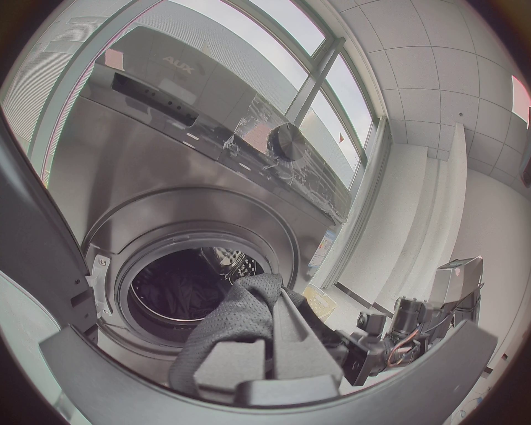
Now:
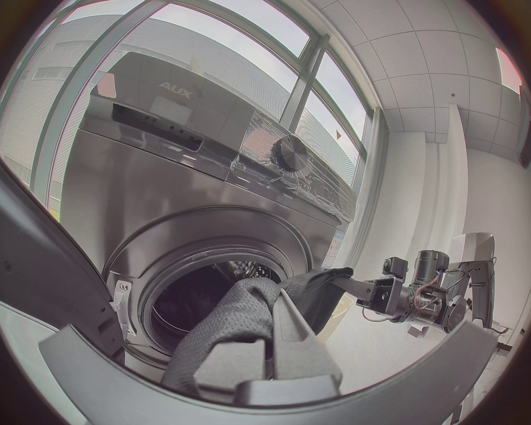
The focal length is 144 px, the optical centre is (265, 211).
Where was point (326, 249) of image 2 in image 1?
[315, 248]
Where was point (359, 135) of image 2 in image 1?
[362, 142]
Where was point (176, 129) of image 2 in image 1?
[174, 105]
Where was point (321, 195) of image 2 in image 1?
[315, 190]
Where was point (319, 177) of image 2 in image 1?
[315, 172]
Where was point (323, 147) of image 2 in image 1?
[325, 149]
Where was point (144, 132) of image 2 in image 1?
[142, 104]
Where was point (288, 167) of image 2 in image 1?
[284, 156]
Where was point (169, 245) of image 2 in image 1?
[152, 222]
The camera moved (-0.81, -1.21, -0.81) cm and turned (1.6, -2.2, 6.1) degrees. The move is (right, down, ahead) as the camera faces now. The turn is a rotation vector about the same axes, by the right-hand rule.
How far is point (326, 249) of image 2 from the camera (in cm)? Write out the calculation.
Same point in image 1: (315, 248)
Lens distortion: small
Corrected for the turn = (315, 248) rotated by (-1.6, 2.2, -6.1) degrees = (326, 247)
Shift in y = 247 - 249 = -2 px, too small to triangulate
Estimated depth ≈ 34.6 cm
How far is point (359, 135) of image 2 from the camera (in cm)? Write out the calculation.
Same point in image 1: (362, 142)
Lens distortion: too large to triangulate
Estimated depth ≈ 176.8 cm
